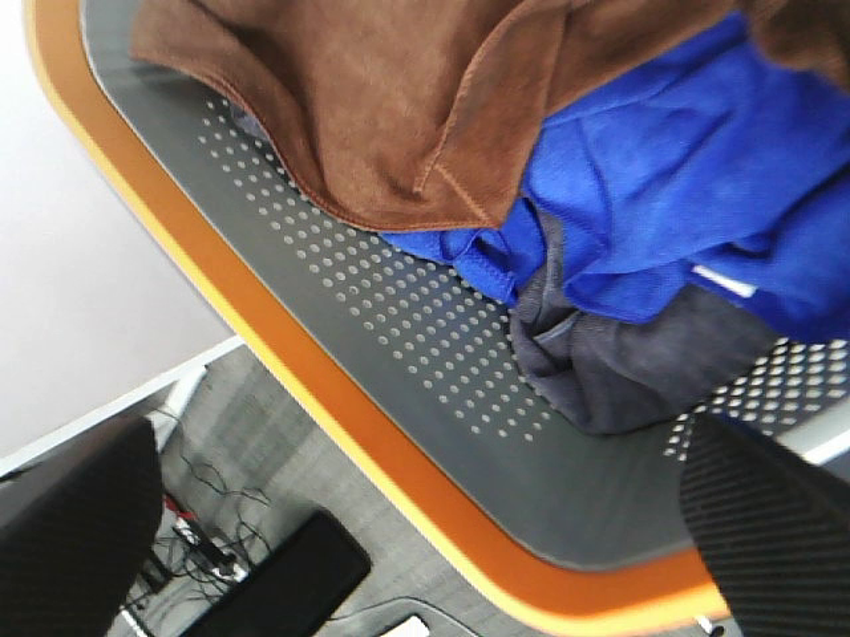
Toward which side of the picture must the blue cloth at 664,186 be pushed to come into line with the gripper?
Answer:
left
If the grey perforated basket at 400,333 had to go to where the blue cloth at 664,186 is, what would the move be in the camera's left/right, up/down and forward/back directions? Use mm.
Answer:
115 to the right, 67 up, 45 back
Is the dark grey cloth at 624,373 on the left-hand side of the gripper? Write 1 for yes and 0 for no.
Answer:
0
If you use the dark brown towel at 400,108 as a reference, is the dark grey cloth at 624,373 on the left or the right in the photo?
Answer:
right
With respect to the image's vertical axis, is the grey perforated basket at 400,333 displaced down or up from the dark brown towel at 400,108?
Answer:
down
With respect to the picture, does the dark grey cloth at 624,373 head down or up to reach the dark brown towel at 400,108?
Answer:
up
